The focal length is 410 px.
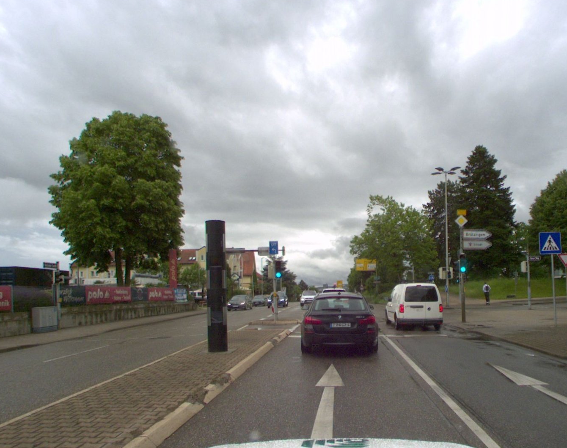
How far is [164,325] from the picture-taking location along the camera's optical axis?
857 inches

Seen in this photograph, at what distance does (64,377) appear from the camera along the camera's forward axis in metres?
7.86

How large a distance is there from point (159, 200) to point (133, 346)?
25.0 m

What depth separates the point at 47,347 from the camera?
13833mm

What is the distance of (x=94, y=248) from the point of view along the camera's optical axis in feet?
112

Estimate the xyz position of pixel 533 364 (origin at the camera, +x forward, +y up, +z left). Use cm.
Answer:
(718, -266, -488)

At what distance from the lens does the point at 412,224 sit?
4915 centimetres

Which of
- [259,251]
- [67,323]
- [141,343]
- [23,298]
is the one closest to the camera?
[141,343]

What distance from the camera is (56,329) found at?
1931cm

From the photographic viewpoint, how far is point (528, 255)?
21888mm

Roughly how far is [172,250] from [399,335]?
95.1 ft

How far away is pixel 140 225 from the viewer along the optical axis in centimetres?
3878

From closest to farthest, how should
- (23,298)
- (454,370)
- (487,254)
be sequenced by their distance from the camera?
(454,370) → (23,298) → (487,254)

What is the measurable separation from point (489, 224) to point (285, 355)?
5342 centimetres

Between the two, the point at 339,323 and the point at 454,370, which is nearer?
the point at 454,370

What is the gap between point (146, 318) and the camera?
88.8 feet

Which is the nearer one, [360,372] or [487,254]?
[360,372]

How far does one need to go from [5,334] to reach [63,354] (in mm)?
6527

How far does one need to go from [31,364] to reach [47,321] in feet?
30.3

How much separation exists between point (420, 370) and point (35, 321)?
16937mm

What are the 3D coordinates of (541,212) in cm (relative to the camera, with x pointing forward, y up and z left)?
(4637, 146, -3096)

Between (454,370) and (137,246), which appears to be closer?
(454,370)

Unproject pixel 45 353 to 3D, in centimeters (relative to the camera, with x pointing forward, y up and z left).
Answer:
(1209, -369, 665)
